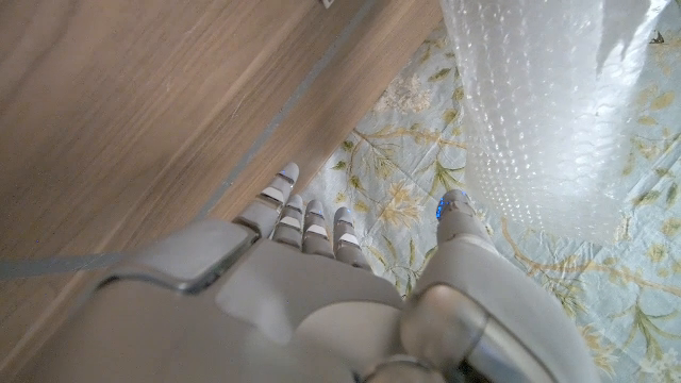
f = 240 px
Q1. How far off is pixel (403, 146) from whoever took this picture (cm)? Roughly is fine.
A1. 54

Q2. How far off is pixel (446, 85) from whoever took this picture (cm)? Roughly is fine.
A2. 53

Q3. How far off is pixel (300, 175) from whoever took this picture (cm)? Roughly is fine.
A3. 49

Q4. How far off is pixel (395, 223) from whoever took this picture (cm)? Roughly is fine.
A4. 54

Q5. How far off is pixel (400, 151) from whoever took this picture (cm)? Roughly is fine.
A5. 54

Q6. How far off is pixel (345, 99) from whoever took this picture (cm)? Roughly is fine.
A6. 44

